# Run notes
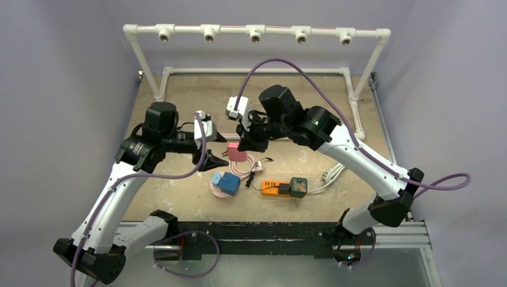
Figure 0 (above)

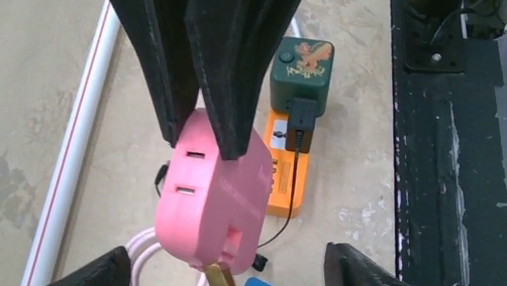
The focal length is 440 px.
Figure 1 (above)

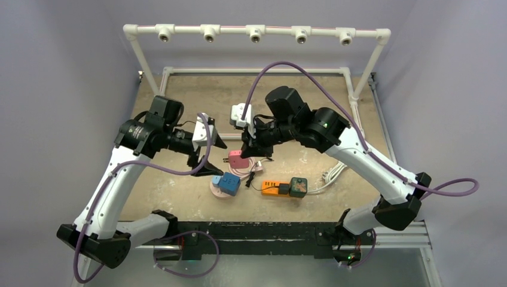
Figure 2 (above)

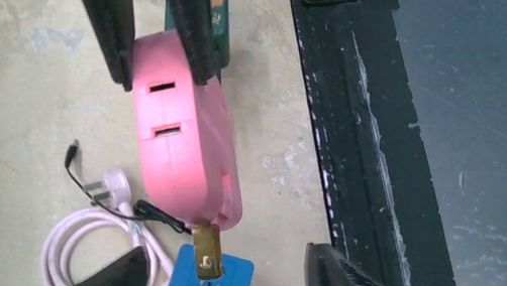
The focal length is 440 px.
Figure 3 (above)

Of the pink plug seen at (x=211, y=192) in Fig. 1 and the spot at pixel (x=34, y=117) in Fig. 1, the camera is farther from the spot at pixel (x=34, y=117) in Fig. 1.
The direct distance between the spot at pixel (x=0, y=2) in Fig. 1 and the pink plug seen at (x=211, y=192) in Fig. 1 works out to 59.6cm.
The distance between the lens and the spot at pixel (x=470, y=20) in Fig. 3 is 51.6cm.
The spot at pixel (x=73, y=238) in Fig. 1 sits 44.1cm from the camera.
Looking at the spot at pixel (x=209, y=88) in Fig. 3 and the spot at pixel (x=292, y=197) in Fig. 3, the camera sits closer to the spot at pixel (x=209, y=88) in Fig. 3.
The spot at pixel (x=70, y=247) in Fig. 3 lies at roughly 40.3cm from the camera.
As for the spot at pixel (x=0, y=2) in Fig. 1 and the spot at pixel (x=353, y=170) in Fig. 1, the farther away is the spot at pixel (x=0, y=2) in Fig. 1.
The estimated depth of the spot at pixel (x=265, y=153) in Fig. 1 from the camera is 18.2cm.
